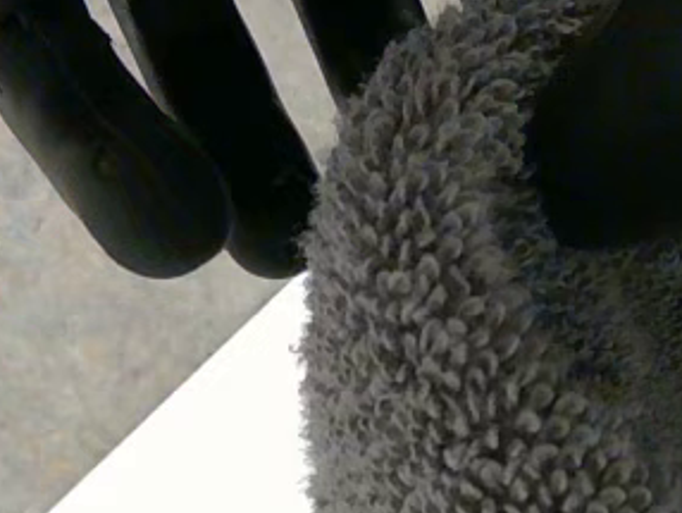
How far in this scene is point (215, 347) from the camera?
70.8 cm

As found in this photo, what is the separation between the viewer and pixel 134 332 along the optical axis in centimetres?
68.9

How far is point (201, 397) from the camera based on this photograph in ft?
2.142

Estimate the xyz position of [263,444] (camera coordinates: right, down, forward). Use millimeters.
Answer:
(-43, 106, 527)

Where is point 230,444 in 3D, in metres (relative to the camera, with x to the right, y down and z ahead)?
(-0.064, 0.111, 0.557)

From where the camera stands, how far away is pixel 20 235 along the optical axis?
0.657 m

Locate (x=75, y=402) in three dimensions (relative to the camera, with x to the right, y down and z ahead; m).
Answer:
(-0.188, 0.104, 0.683)

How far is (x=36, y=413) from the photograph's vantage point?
67.7 cm

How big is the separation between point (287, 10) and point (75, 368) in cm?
29.9

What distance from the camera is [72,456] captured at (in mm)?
688

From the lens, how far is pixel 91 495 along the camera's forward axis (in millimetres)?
654

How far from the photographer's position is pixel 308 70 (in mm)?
703

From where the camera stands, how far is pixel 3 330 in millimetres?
663
